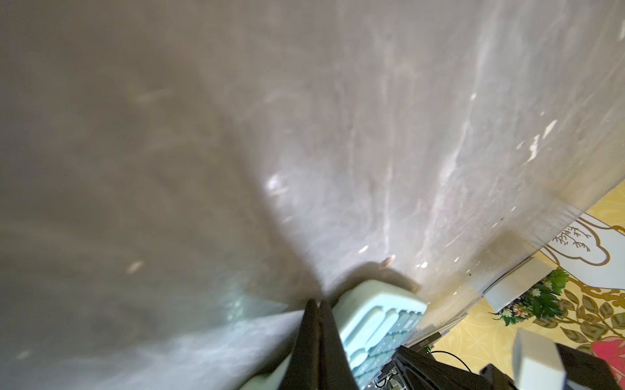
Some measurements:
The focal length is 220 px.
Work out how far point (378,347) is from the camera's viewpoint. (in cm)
about 13.7 cm
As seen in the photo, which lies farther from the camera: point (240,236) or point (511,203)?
point (511,203)
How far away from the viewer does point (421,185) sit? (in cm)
about 8.3 cm
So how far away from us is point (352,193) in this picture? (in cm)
about 6.7 cm
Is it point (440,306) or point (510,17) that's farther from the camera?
point (440,306)
